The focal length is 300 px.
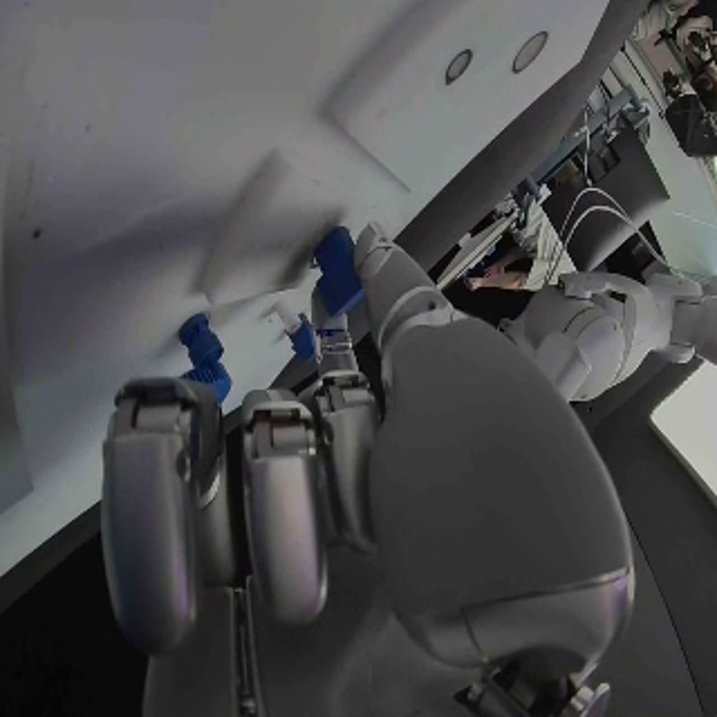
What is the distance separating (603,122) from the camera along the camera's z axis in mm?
815

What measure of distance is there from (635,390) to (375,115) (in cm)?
309.5

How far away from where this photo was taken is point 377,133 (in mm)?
91

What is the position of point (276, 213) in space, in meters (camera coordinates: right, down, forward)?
(-0.027, -0.037, 0.092)

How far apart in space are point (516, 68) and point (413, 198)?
0.091 meters

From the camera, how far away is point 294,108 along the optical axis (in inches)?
2.80

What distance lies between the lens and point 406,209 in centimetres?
19.0

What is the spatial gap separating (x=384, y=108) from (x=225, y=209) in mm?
54

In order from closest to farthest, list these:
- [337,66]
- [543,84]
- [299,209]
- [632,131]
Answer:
1. [337,66]
2. [299,209]
3. [543,84]
4. [632,131]

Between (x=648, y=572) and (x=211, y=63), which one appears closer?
(x=211, y=63)

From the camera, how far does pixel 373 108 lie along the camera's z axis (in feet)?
0.257

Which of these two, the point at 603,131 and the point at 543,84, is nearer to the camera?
the point at 543,84

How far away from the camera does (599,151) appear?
93.6 cm

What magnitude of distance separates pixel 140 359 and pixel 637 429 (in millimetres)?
2757

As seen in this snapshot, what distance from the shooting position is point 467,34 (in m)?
0.069

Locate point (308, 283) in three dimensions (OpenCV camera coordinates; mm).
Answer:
(-31, -37, 183)

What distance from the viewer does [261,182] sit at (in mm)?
83

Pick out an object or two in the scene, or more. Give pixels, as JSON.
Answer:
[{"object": "white board", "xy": [140, 72]}]
